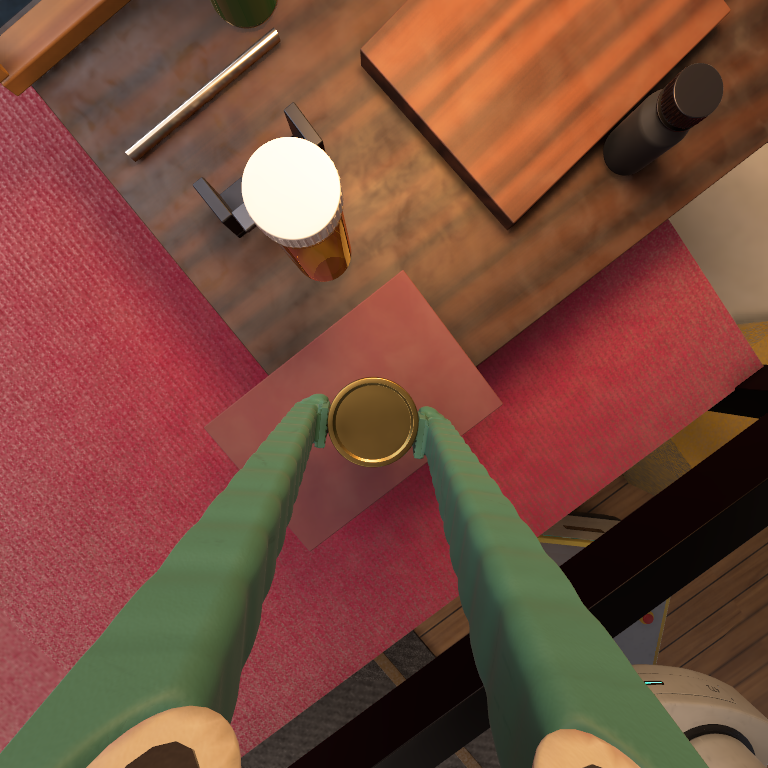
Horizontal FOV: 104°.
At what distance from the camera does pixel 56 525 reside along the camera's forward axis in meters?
0.52

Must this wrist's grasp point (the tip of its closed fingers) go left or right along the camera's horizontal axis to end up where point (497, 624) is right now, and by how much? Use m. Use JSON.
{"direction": "right", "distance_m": 0.041}

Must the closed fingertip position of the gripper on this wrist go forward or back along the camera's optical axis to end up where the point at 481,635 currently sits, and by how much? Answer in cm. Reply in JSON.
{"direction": "back", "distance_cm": 21.8}

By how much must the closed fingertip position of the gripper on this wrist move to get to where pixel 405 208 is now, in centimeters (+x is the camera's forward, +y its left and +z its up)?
(6.5, -3.9, 25.7)

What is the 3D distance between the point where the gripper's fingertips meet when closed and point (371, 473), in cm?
9.0

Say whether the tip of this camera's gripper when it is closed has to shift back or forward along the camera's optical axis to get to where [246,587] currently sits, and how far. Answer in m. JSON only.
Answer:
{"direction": "back", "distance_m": 0.230}

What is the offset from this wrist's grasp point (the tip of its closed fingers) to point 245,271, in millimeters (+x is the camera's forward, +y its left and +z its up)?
(66, 159, 180)

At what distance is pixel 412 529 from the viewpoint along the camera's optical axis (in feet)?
1.75

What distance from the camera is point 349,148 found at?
358 millimetres

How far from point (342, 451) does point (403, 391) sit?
2.95 inches

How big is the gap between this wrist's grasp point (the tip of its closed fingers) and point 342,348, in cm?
10.2

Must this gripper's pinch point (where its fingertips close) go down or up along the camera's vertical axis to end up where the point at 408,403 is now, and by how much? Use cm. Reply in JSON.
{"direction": "up", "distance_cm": 2.4}

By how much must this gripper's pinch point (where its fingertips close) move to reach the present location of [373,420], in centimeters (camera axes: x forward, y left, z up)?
(-4.0, -0.3, 0.9)

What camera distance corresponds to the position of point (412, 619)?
0.55 m

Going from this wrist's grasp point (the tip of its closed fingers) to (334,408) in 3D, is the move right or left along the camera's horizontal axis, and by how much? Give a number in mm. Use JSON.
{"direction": "left", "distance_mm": 30}

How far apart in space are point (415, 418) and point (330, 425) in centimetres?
7.4

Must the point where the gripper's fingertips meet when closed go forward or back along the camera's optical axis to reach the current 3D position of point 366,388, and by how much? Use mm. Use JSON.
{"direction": "back", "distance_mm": 42}

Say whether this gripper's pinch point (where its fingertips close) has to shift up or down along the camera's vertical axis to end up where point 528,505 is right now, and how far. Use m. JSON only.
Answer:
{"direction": "down", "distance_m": 0.179}

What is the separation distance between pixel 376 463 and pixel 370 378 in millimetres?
75

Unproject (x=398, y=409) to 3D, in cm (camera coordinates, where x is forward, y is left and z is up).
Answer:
(26.0, -1.3, -2.2)
